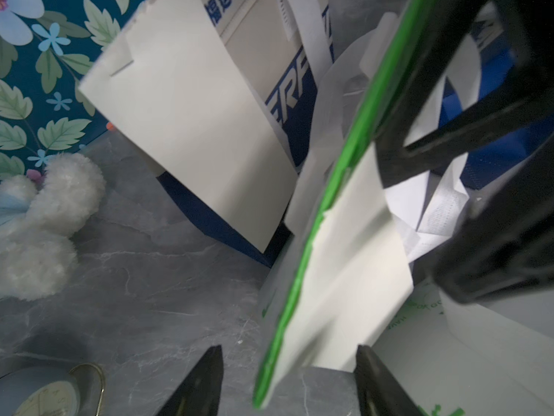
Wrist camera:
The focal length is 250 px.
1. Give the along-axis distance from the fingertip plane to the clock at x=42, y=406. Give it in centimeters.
8.4
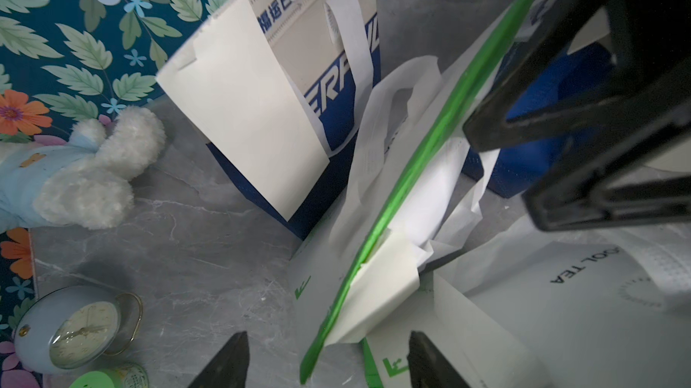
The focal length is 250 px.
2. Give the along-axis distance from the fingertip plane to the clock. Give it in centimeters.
13.7
